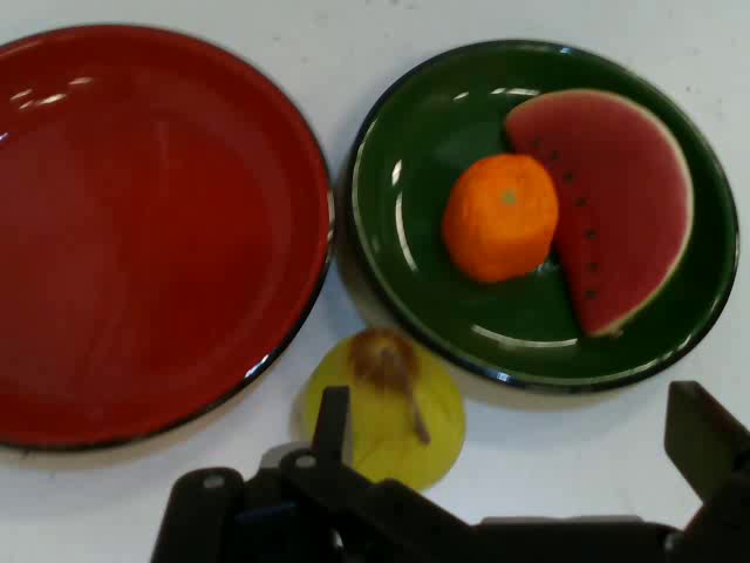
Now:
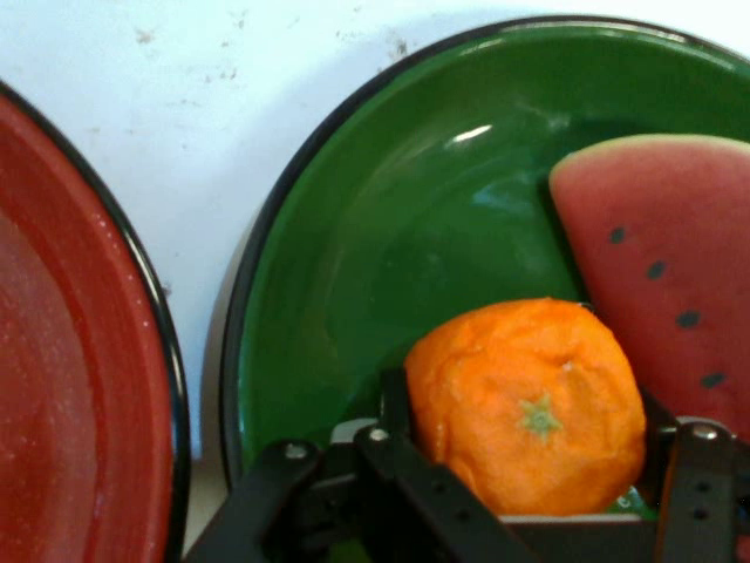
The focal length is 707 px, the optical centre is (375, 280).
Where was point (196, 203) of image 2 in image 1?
[327, 132]
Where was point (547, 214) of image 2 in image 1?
[506, 139]
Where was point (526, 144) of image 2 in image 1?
[495, 106]
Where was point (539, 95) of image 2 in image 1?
[500, 80]
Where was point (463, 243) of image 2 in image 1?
[461, 152]
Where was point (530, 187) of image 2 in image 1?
[497, 126]
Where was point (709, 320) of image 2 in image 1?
[580, 175]
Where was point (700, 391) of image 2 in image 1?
[577, 210]
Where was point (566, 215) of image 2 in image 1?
[514, 137]
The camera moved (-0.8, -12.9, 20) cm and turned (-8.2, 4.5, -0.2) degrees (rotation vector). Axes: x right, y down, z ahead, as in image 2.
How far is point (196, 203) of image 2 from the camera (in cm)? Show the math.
In image 1: (327, 132)
Lens distortion: small
With the camera's turn undone = (327, 132) rotated by (8.2, -4.5, 0.2) degrees = (268, 20)
Disparity in y = 20 - 203 = -183 px
Pixels from centre = 20 - 280 = -260 px
Depth = (focal length * move down - pixels from centre * move ahead) / disparity = (707 * (-12.9) - (-260) * 20) / (-183) = (-9120.3 - (-5200)) / (-183) = -3920.3 / (-183) = 21.4 cm
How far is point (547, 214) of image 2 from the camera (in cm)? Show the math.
In image 1: (506, 139)
Lens distortion: small
With the camera's turn undone = (506, 139) rotated by (8.2, -4.5, 0.2) degrees = (454, 33)
Disparity in y = 33 - 214 = -181 px
Pixels from centre = 33 - 280 = -247 px
Depth = (focal length * move down - pixels from centre * move ahead) / disparity = (707 * (-12.9) - (-247) * 20) / (-181) = (-9120.3 - (-4940)) / (-181) = -4180.3 / (-181) = 23.1 cm
